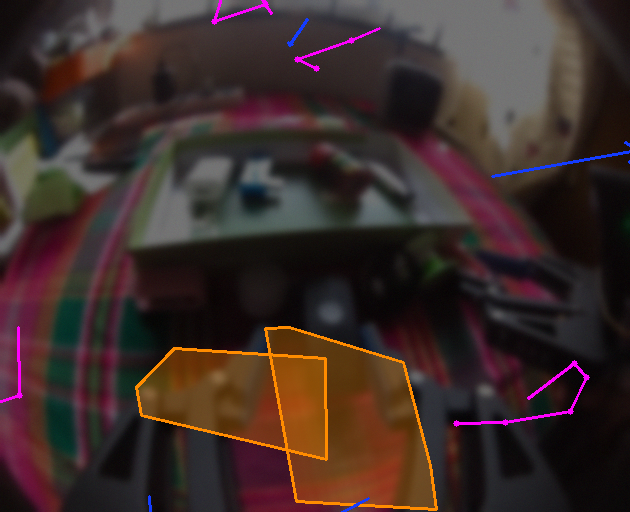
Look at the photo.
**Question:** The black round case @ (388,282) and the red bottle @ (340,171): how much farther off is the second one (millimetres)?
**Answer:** 52 mm

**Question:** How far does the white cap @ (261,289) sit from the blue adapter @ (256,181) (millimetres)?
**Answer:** 99 mm

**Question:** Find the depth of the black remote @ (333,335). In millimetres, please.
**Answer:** 111 mm

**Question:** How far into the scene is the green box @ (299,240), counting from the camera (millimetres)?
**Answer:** 130 mm

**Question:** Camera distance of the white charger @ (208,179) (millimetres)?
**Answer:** 166 mm

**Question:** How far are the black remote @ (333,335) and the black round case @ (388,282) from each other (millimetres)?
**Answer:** 49 mm

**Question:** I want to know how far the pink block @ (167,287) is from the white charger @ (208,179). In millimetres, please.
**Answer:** 96 mm

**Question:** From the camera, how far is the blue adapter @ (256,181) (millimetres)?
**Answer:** 180 mm

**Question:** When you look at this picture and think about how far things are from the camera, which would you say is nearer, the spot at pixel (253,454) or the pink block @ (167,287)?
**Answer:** the spot at pixel (253,454)

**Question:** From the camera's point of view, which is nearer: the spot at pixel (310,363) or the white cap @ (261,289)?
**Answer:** the spot at pixel (310,363)

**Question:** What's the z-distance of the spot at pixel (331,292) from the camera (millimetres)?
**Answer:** 125 mm

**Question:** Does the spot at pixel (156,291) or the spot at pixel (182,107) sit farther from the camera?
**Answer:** the spot at pixel (182,107)

